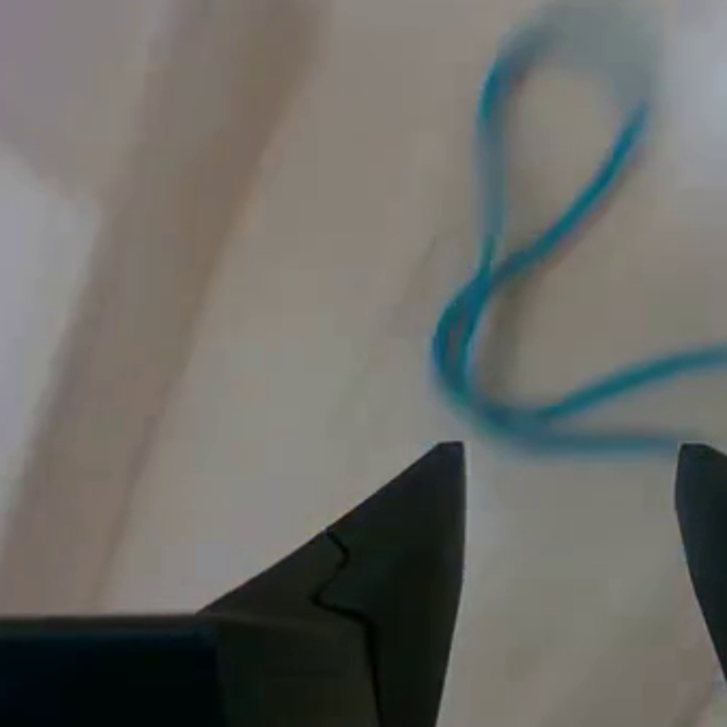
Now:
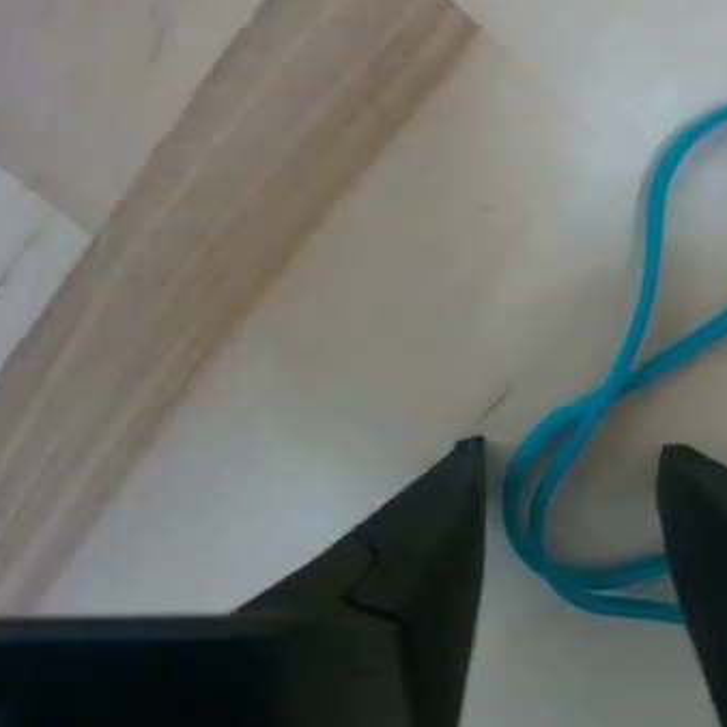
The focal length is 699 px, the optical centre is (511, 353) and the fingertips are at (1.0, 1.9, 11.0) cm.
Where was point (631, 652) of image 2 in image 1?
[577, 484]
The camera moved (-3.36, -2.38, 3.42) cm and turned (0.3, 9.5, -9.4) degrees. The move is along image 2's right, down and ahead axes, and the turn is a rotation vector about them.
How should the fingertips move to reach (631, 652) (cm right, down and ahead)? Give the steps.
In image 1: (577, 484)
Lens distortion: small
With the camera's turn undone = (577, 484) rotated by (-0.3, -9.5, 9.4) degrees = (439, 487)
Disparity in x = 439 - 631 = -192 px
Pixels from centre = 439 - 511 = -72 px
Depth = (focal length · move right - pixels from centre · move ahead) / disparity = (699 · (-3.36) - (-72) · 3.42) / (-192) = (-2348.64 - (-246.24)) / (-192) = -2102.4 / (-192) = 11.0 cm
Right of the camera = (x - centre x) · depth / focal length = (631 - 511) · 11.0 / 699 = 1.9 cm
Down from the camera = (y - centre y) · depth / focal length = (652 - 353) · 11.0 / 699 = 4.7 cm
From the fingertips = (right, down, depth) - fingertips = (1.9, 4.7, 11.0) - (1.0, 1.9, 11.0) = (0.9, 2.8, 0.0) cm
Between the fingers? no
